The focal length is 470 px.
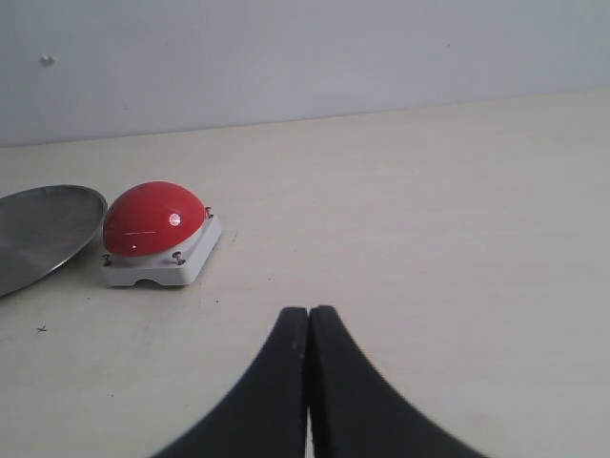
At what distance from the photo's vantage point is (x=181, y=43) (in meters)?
0.66

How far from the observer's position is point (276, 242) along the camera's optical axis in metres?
0.46

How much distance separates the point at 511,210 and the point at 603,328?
14.8 centimetres

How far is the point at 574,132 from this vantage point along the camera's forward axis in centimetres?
55.9

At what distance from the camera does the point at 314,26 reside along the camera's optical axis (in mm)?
633

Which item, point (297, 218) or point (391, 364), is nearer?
point (391, 364)

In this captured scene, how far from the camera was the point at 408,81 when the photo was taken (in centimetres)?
66.8

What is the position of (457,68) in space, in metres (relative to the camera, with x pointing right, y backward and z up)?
(0.212, -0.652, 0.199)

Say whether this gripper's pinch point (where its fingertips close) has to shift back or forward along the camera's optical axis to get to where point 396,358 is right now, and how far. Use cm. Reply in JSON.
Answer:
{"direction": "forward", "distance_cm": 21.0}

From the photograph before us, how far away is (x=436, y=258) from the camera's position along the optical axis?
16.09 inches

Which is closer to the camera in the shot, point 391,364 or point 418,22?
point 391,364

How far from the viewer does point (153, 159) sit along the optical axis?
65.3 cm

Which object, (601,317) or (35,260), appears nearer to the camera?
(601,317)

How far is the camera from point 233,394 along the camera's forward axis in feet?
0.26

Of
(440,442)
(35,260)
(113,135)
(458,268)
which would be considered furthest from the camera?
(113,135)

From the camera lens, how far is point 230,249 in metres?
0.46

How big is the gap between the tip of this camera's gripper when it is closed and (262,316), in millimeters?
267

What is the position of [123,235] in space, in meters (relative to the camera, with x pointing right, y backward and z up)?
(-0.155, -0.406, -0.020)

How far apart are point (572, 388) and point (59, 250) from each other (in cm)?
46.8

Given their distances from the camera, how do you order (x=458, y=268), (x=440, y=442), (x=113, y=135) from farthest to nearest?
(x=113, y=135) → (x=458, y=268) → (x=440, y=442)

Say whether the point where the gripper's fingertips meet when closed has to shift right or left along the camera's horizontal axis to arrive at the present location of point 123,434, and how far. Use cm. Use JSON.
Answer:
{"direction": "left", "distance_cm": 12.0}

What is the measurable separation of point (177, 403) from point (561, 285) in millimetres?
297

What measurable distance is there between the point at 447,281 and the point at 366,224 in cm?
10.5

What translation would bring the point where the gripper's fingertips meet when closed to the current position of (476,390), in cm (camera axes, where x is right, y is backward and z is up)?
(10.8, -18.3, -8.0)

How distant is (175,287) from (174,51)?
38.8 centimetres

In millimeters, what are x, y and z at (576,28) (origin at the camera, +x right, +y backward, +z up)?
(351, -612, 238)

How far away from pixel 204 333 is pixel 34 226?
28.5cm
